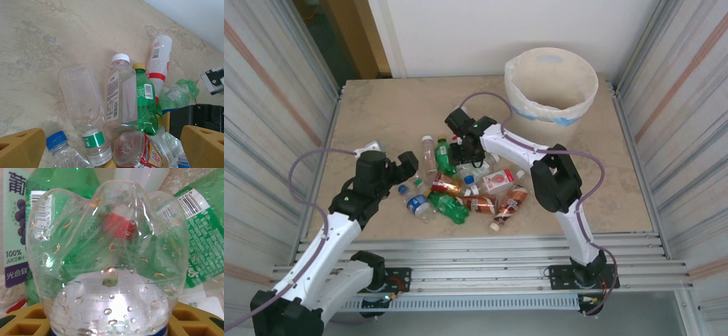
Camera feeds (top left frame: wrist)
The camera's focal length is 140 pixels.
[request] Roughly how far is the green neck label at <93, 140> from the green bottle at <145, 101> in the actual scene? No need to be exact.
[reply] Approx. 5 in
